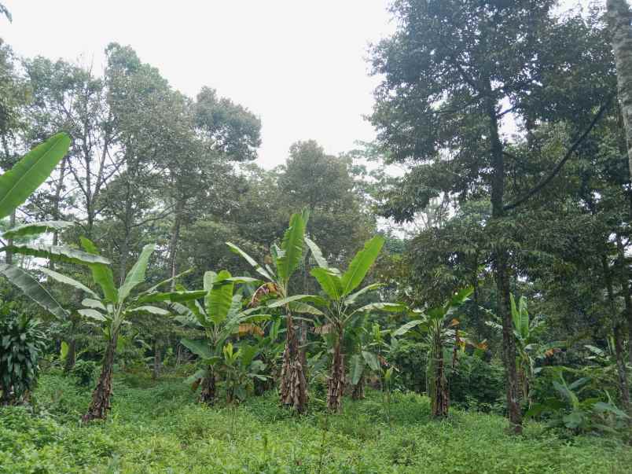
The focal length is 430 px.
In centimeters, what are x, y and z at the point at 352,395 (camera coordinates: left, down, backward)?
(-111, 480, -1320)

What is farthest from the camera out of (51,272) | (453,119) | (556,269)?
(453,119)

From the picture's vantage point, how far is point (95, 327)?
1298 cm

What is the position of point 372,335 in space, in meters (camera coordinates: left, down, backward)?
(-1.66, 2.90, -12.83)

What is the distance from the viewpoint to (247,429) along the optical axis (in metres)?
7.82

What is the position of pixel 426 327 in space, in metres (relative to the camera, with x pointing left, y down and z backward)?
(-2.93, 2.40, -11.54)

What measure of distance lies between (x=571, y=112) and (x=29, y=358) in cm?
1181

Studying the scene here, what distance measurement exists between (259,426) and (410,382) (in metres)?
10.0

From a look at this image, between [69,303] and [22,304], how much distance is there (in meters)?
2.05

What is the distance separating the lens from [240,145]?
24469 mm

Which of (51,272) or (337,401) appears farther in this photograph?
(337,401)

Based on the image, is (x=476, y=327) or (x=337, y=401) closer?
(x=337, y=401)

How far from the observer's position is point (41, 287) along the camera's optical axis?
19.5 feet

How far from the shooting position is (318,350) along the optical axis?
20.0m

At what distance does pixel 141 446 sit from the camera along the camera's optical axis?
5.86 m

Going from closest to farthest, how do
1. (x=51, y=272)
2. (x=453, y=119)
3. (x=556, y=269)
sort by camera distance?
(x=51, y=272)
(x=556, y=269)
(x=453, y=119)

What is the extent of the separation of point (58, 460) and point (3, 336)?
12.1 feet

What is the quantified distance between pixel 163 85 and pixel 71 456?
1930 cm

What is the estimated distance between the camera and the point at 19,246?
5992 millimetres

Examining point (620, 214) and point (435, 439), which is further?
point (620, 214)

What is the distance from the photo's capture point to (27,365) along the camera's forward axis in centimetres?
775

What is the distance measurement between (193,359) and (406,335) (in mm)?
13239

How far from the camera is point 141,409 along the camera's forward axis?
10328mm
